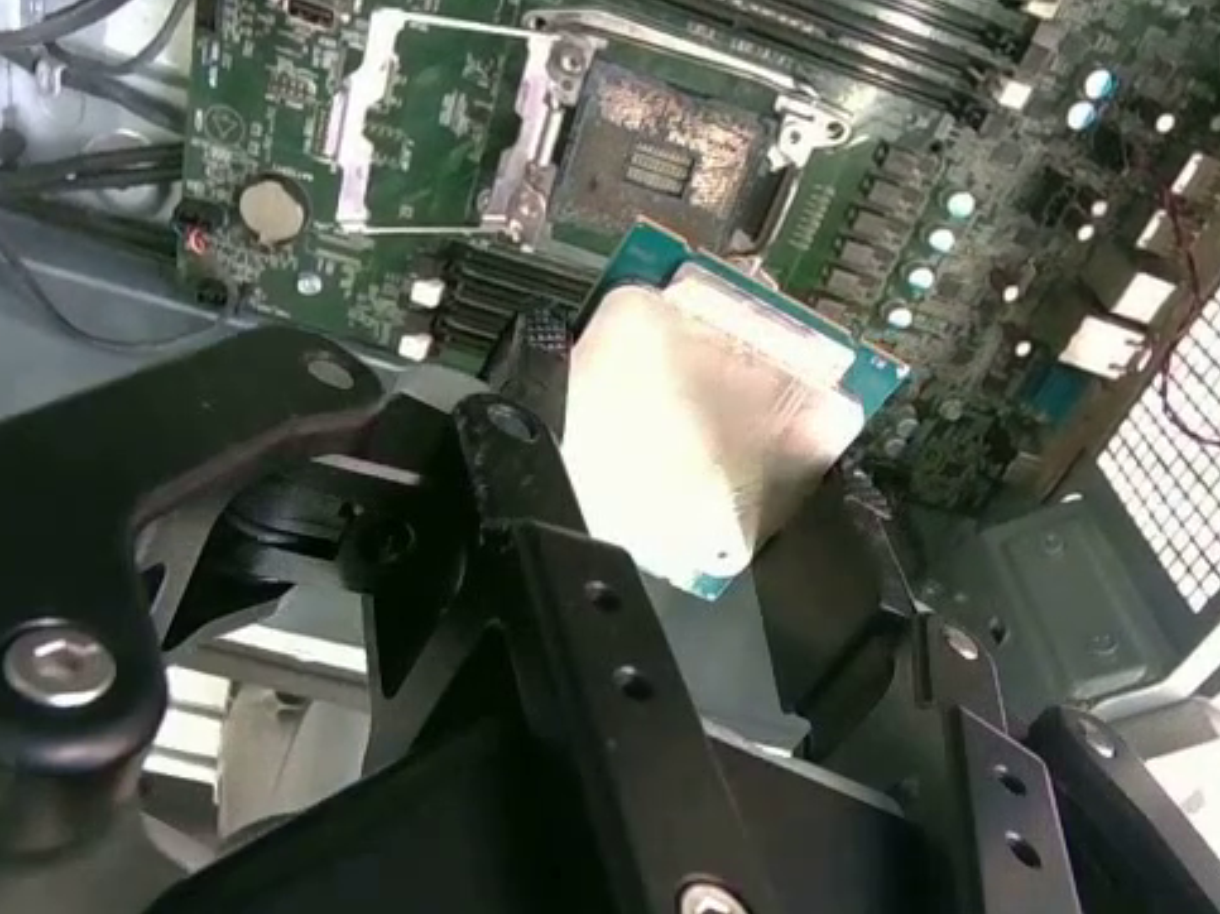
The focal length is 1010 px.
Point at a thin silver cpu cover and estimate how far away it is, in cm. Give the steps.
Location: (708, 412)
Edge pixels: (571, 362), (808, 492)
Apparent span = √((808 − 571)² + (492 − 362)²) = 270 px
Actual span ≈ 4.1 cm
Depth = focal length × actual span / apparent span = 1010 × 4.1 / 270 = 15.3 cm
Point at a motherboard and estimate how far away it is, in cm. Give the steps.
Location: (920, 109)
Edge pixels: (185, 199), (1218, 199)
Apparent span = 1218 − 185 = 1033 px
Actual span ≈ 32.0 cm
Depth = focal length × actual span / apparent span = 1010 × 32.0 / 1033 = 31.3 cm
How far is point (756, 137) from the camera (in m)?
0.303
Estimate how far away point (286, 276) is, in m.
0.336
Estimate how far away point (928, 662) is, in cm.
11.2
